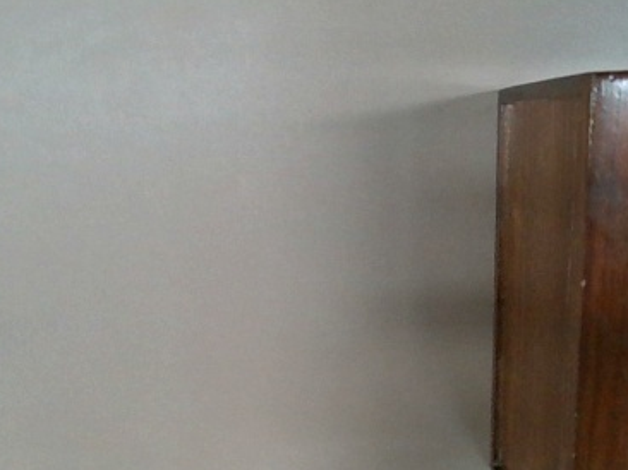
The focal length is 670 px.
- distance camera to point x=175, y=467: 0.625 metres
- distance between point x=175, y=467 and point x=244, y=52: 0.387 metres
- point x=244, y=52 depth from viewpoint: 0.562 metres
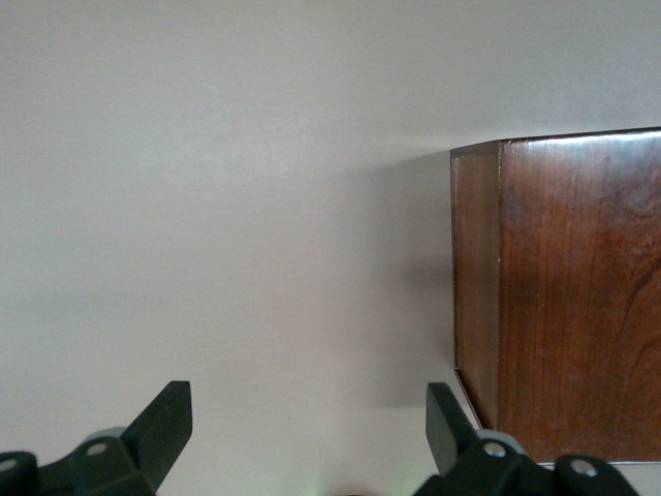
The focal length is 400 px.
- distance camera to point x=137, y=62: 0.578 metres
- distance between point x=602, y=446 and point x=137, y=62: 0.762 metres
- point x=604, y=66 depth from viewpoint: 0.535 metres
